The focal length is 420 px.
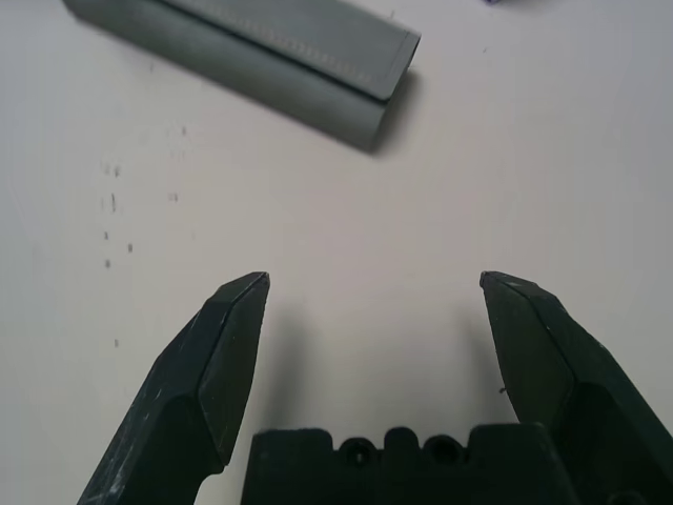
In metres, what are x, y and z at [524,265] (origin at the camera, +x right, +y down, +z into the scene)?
(0.086, 0.005, 0.186)

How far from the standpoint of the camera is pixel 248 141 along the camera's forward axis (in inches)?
7.29

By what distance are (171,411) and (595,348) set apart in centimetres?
8.3

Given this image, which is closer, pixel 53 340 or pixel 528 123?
pixel 53 340

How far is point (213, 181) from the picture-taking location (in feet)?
0.57

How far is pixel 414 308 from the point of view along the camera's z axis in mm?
170

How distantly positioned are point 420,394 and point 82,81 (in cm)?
19.6

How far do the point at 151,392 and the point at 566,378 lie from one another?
7.8 centimetres

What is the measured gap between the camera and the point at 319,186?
7.20 inches

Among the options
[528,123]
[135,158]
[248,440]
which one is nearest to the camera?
[248,440]

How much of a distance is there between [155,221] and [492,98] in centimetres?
17.9

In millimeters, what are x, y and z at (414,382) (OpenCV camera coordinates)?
(32, 49, 160)

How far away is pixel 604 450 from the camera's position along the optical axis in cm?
7.4

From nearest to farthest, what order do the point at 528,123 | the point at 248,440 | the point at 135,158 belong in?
the point at 248,440 < the point at 135,158 < the point at 528,123

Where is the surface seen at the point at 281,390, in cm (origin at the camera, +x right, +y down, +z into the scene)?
(-1.8, 5.0, 15.1)

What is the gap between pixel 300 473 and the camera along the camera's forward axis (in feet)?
0.19

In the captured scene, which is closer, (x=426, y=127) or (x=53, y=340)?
(x=53, y=340)

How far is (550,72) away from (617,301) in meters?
0.13

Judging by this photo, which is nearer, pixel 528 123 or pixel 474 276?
pixel 474 276

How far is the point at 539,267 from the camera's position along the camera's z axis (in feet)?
0.61

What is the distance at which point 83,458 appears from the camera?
0.436 feet

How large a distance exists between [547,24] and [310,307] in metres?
0.23

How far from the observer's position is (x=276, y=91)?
0.591 ft
